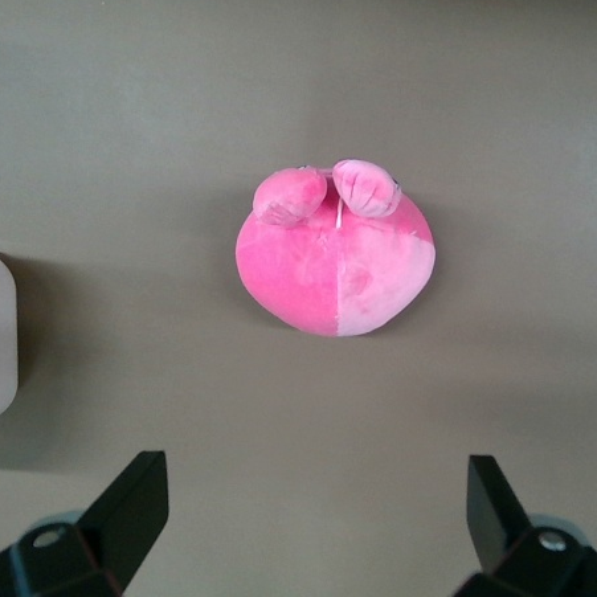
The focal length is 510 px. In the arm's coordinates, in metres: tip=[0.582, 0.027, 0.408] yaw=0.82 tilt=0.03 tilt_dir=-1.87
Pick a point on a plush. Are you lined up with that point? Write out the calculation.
Plush: pixel (334, 246)
Going straight down, the gripper lands at: (349, 307)
Gap right in the picture ≈ -0.012 m
Gap up in the picture ≈ 0.053 m
Picture right, in the arm's axes = (cos(yaw), sin(yaw)) = (cos(0.82), sin(0.82)) = (0.682, 0.731)
Picture up, in the arm's axes = (-sin(yaw), cos(yaw)) = (-0.731, 0.682)
Move = gap right * picture right + gap up * picture up = -0.012 * (0.682, 0.731) + 0.053 * (-0.731, 0.682) = (-0.047, 0.027) m
Goal = tip + move = (0.582, 0.027) + (-0.047, 0.027) = (0.535, 0.054) m
Distance to move = sqrt((-0.047)^2 + 0.027^2) = 0.054 m
Lined up (within 0.02 m)? 0.054 >= 0.02, so no
